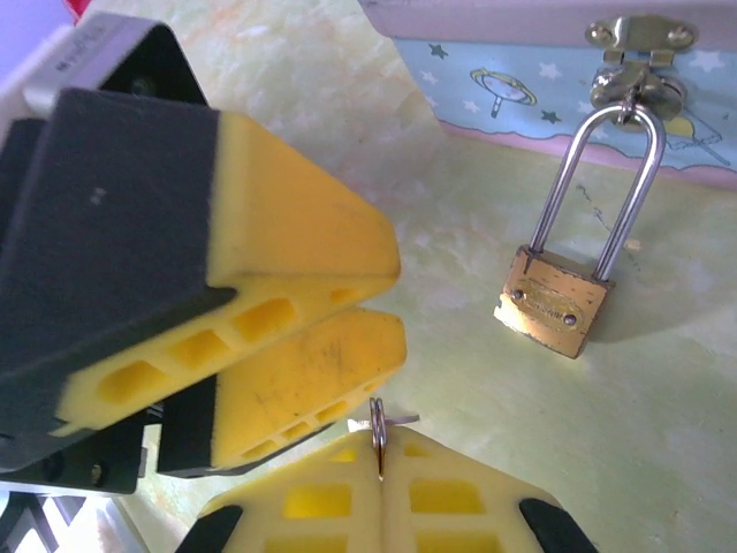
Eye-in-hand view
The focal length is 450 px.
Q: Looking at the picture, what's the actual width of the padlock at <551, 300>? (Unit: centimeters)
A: It measures about 2.5 centimeters.
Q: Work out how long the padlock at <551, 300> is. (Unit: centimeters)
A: 7.2 centimeters.
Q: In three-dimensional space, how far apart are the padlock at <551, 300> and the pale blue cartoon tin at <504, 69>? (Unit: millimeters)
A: It's about 72 millimeters.
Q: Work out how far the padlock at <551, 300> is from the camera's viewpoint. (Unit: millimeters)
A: The padlock at <551, 300> sits about 136 millimeters away.
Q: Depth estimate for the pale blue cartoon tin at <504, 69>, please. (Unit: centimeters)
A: 13.7 centimeters, roughly.
